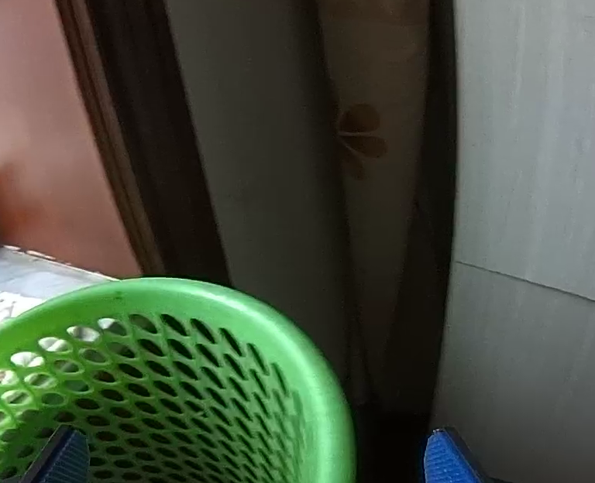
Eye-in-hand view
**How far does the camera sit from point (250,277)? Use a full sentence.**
Looking through the camera, point (250,277) is about 20.2 inches away.

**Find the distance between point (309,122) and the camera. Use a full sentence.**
Looking through the camera, point (309,122) is about 23.4 inches away.

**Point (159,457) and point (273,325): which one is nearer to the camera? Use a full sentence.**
Between point (159,457) and point (273,325), the one more in the foreground is point (273,325).

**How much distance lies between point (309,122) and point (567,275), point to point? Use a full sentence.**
The vector from point (309,122) to point (567,275) has a length of 13.9 inches.

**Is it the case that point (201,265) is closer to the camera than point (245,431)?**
no

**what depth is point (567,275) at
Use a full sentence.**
Point (567,275) appears at a camera distance of 16.8 inches.

